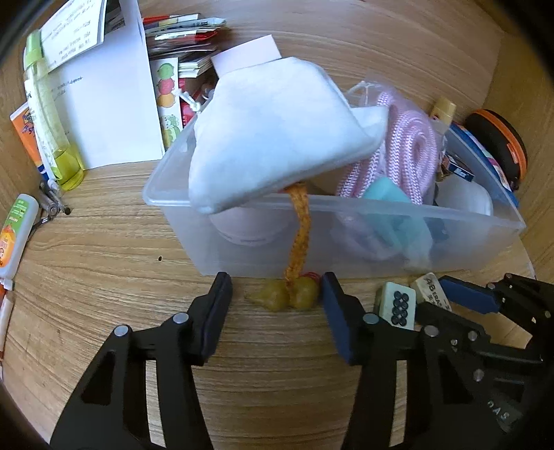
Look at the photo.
The camera sees the desk near <104, 260> at a depth of five inches.
The camera is separated from the surface at <160, 169> by three inches.
Of the surface at <383, 151> and the surface at <283, 156>, the more remote from the camera is the surface at <383, 151>.
